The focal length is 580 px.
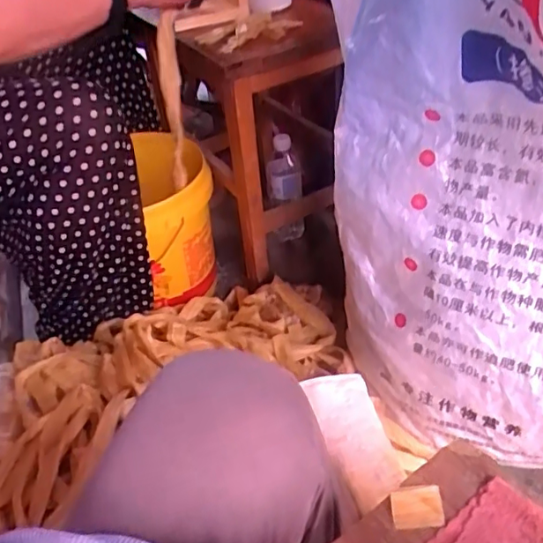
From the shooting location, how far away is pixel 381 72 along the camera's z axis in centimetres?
51.9

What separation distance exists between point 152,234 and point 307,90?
44.3 centimetres

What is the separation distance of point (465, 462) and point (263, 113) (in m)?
0.843

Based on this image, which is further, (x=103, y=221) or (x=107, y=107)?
(x=103, y=221)

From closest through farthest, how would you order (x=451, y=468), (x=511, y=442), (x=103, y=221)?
(x=451, y=468) → (x=511, y=442) → (x=103, y=221)

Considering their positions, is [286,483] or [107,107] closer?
[286,483]

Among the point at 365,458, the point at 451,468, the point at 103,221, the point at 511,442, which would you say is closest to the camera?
the point at 451,468

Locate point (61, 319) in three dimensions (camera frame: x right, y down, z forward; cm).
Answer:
(-30.0, 6.9, 82.4)

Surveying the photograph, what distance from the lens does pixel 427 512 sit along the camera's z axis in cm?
37.8

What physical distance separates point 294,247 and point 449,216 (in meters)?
0.566

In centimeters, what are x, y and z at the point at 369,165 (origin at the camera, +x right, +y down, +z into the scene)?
(10.3, -11.1, 60.6)

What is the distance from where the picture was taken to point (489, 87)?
0.495 m

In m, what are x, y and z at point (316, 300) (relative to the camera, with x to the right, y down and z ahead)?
(0.071, 0.045, 0.907)

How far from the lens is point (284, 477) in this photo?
310mm

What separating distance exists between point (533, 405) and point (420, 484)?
247 mm

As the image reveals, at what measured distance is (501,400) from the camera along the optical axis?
0.592 metres

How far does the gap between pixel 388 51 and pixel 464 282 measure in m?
0.231

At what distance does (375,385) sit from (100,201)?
15.93 inches

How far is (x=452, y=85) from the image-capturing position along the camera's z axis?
506 mm

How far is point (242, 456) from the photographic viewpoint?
0.296 meters

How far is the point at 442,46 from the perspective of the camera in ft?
1.558

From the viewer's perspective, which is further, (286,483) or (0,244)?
(0,244)

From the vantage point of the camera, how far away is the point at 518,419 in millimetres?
594
